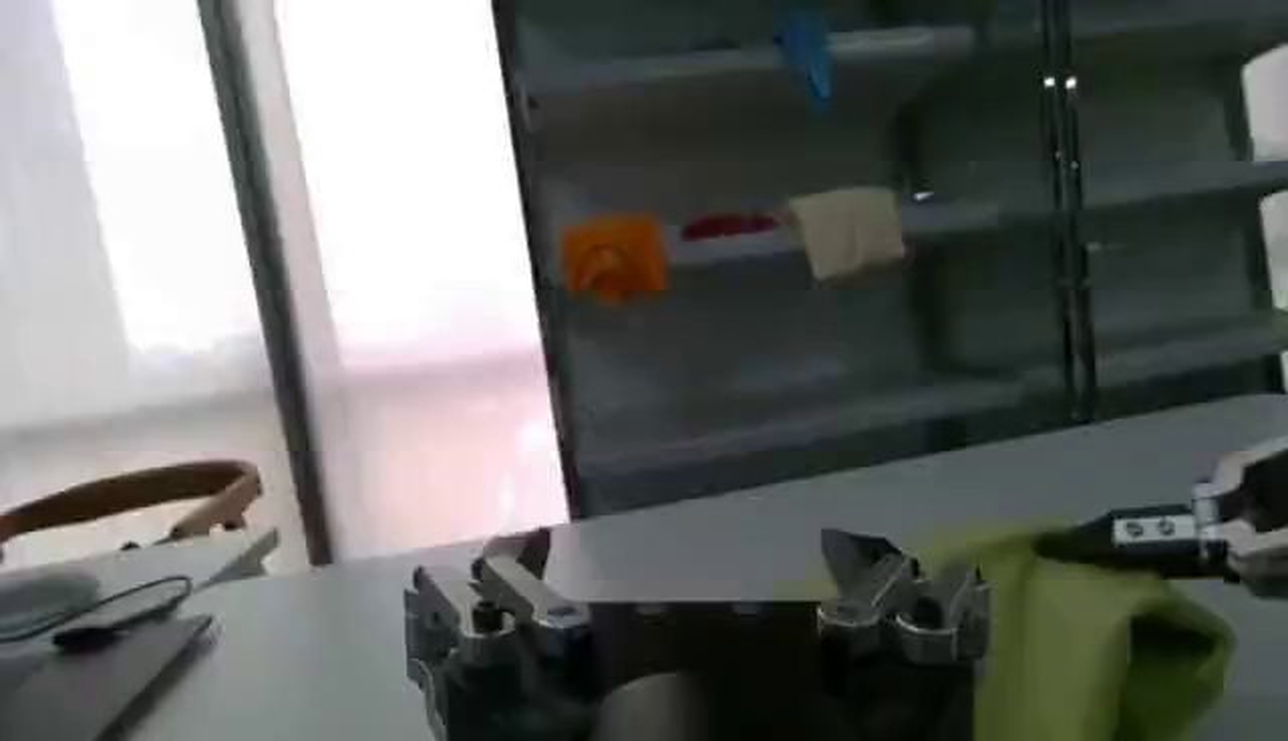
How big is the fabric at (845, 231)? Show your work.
Actual span: about 19.6 cm
Edge pixels: (802, 240), (899, 220)
Span in pixels = sqrt((899 - 802)^2 + (240 - 220)^2) = 99 px
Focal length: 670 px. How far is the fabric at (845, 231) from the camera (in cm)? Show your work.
Distance = focal length * actual span / span in pixels = 670 * 19.6 / 99 = 132.6 cm
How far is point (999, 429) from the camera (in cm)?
145.5
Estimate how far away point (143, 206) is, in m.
1.677
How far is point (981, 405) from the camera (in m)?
1.306
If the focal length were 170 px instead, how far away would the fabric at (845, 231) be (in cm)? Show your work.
Distance = focal length * actual span / span in pixels = 170 * 19.6 / 99 = 33.7 cm
